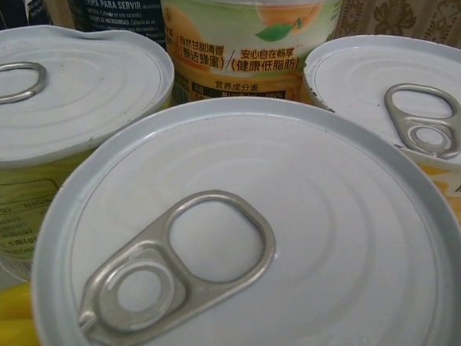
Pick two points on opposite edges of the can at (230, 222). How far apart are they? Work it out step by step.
Actual size ≈ 7.5 cm
Edge pixels: (44, 222), (456, 222)
Size in the image = 456 − 44 = 412 px
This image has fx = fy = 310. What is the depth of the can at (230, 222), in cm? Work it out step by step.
Distance from the camera = focal length × actual size / size in the image = 310 × 7.5 / 412 = 5.6 cm
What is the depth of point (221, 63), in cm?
11.0
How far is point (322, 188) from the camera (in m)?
0.066
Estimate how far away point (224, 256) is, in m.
0.054
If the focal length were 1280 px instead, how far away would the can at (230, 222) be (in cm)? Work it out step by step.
Distance from the camera = focal length × actual size / size in the image = 1280 × 7.5 / 412 = 23.3 cm
